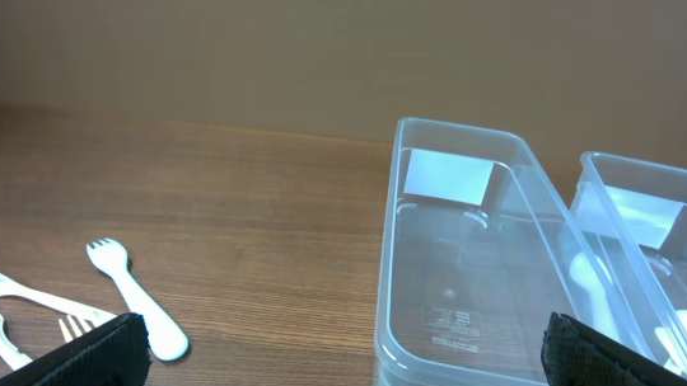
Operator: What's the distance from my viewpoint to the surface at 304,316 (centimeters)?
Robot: 31.9 centimeters
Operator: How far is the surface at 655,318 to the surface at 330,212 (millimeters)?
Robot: 292 millimeters
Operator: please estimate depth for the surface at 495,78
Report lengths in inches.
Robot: 22.5 inches
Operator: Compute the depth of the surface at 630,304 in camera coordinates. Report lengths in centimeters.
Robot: 27.3 centimeters
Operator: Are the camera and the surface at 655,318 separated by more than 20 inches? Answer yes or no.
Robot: no
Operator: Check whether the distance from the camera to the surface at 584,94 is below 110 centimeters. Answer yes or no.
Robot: yes
